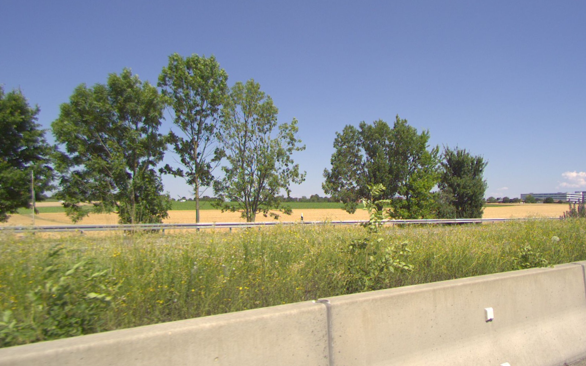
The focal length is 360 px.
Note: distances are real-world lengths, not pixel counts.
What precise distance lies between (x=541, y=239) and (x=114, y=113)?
79.7ft

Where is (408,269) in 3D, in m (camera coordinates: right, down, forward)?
(0.97, 0.70, 2.98)

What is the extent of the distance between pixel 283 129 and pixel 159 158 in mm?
9253

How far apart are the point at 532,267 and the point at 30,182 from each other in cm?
2211

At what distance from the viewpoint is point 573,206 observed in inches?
351

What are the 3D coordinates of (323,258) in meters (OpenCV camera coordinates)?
(0.31, 0.73, 3.58)

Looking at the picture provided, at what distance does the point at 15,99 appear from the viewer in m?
19.1

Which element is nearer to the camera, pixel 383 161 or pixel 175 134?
pixel 175 134

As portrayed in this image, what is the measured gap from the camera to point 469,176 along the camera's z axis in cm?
3873

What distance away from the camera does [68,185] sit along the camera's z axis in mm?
20743

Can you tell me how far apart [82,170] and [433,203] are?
99.4 feet

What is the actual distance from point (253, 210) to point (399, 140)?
1484 centimetres

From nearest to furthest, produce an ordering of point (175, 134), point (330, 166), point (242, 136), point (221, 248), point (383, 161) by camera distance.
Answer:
1. point (221, 248)
2. point (175, 134)
3. point (242, 136)
4. point (383, 161)
5. point (330, 166)

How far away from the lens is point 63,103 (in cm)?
2008

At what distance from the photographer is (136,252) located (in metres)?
2.96

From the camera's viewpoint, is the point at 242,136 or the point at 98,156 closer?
the point at 98,156

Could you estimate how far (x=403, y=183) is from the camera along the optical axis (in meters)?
35.5

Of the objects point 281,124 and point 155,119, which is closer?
point 155,119

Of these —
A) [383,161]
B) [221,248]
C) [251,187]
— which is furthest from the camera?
[383,161]

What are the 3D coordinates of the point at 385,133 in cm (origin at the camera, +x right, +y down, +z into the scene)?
(883, -454, 3440)

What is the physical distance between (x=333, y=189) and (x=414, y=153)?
11.3m

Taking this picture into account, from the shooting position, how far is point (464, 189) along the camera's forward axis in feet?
123

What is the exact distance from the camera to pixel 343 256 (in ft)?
10.5
